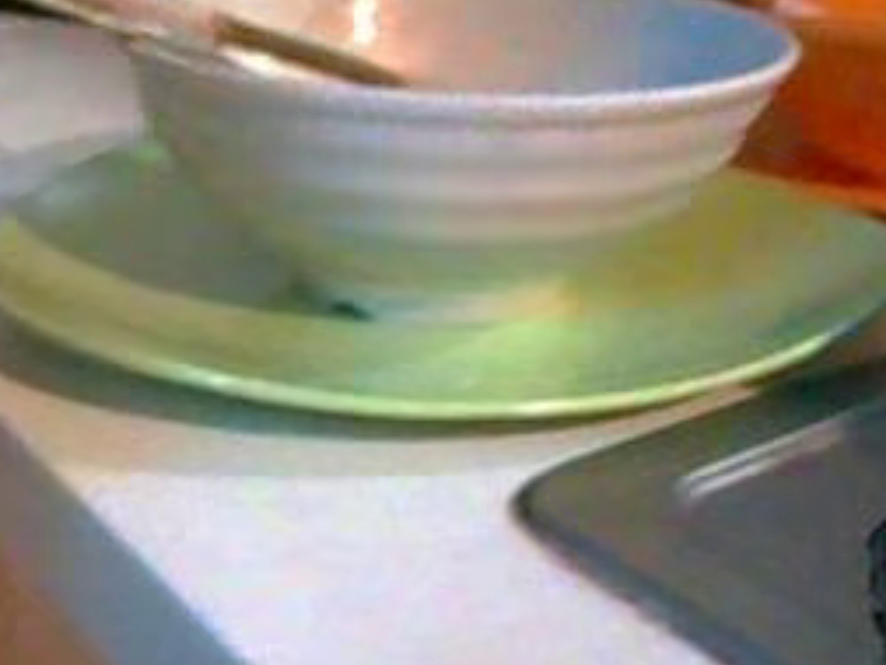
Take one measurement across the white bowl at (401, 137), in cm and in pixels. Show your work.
Physical size ~ 12.4 cm
Opposite edges: (152, 127), (733, 151)
Size in pixels = sqrt((733 - 152)**2 + (151 - 127)**2) = 581 px
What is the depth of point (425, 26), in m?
0.379
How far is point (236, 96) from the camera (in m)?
0.274
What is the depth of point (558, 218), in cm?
28.5
